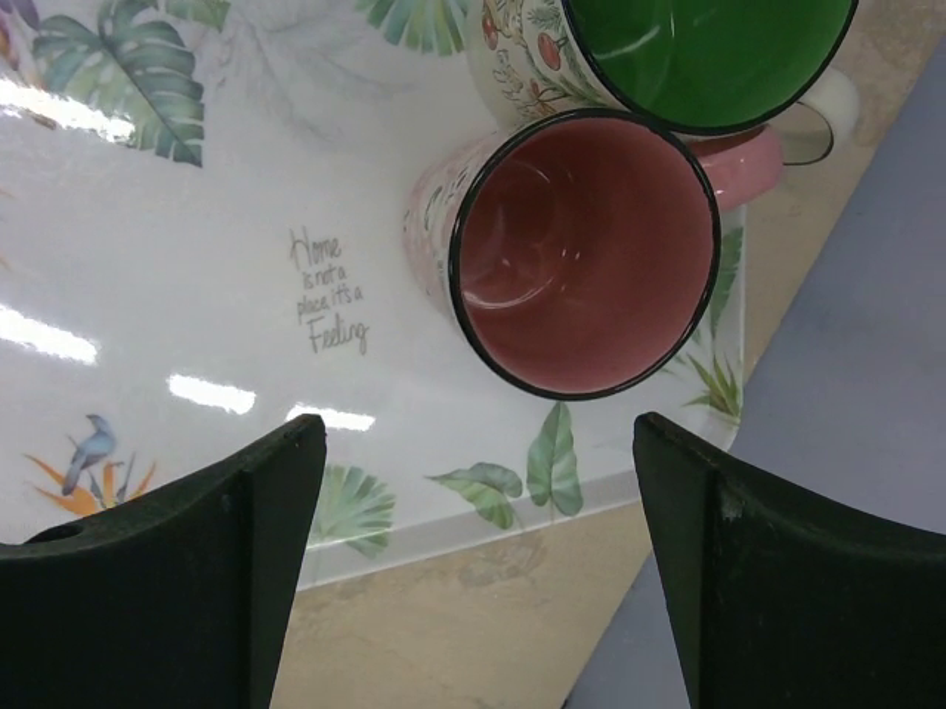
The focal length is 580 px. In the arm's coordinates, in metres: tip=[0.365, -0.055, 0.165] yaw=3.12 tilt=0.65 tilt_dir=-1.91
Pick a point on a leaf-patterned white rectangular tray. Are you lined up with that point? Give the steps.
Leaf-patterned white rectangular tray: pixel (212, 158)
Going straight down, the gripper lands at: (413, 315)
Error right in the image: about -0.084 m
Error up in the image: about 0.073 m
Image right, in the arm's axes = (cos(yaw), sin(yaw)) = (cos(3.12), sin(3.12)) = (-1.000, 0.022)
Image up, in the arm's axes = (-sin(yaw), cos(yaw)) = (-0.022, -1.000)
Move = error right * image right + error up * image up = -0.084 * (-1.000, 0.022) + 0.073 * (-0.022, -1.000) = (0.082, -0.075) m
Target = tip + move = (0.365, -0.055) + (0.082, -0.075) = (0.447, -0.130) m
Distance to move = sqrt(0.082^2 + (-0.075)^2) = 0.111 m
Lined up (within 0.02 m)? 0.111 >= 0.02, so no
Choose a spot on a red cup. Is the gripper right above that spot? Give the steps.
Red cup: pixel (563, 237)
Going straight down, the gripper lands at: (413, 315)
Error right in the image: about 0.072 m
Error up in the image: about 0.037 m
Image right, in the arm's axes = (cos(yaw), sin(yaw)) = (cos(3.12), sin(3.12)) = (-1.000, 0.022)
Image up, in the arm's axes = (-sin(yaw), cos(yaw)) = (-0.022, -1.000)
Move = error right * image right + error up * image up = 0.072 * (-1.000, 0.022) + 0.037 * (-0.022, -1.000) = (-0.073, -0.035) m
Target = tip + move = (0.365, -0.055) + (-0.073, -0.035) = (0.292, -0.090) m
Distance to move = sqrt((-0.073)^2 + (-0.035)^2) = 0.081 m
Lined up (within 0.02 m)? 0.081 >= 0.02, so no
